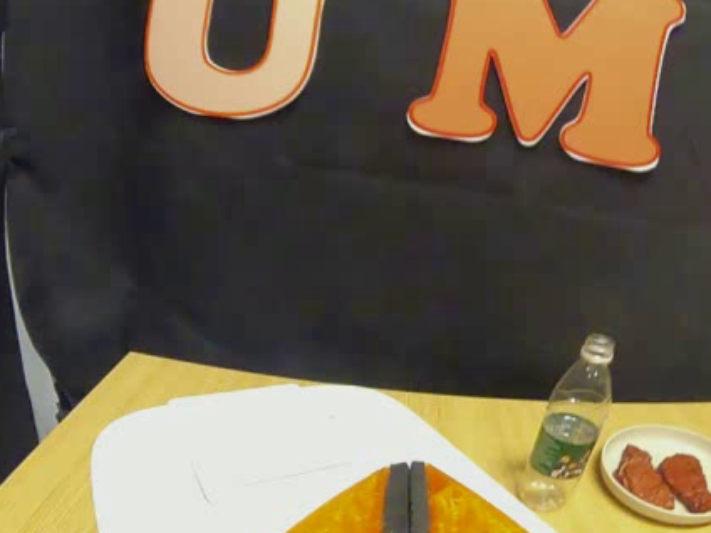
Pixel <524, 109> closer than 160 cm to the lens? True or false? true
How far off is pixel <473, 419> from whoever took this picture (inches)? Pixel <473, 419> sits about 25.9 in away.
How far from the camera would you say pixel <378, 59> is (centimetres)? Somewhere near 64.8 cm.
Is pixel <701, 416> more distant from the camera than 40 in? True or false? false
